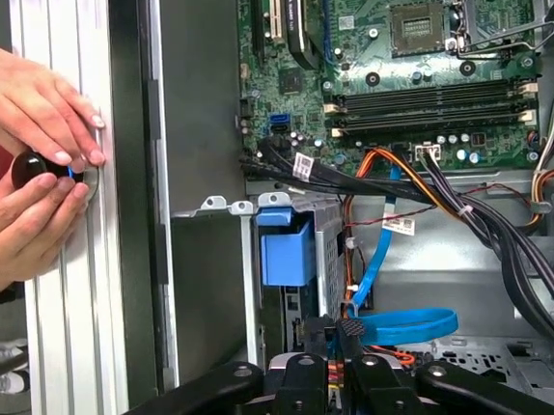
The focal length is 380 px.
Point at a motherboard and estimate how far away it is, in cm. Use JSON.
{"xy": [363, 55], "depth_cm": 32.4}
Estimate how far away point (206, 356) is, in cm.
25.6
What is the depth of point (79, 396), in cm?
42.2
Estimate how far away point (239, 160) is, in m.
0.330
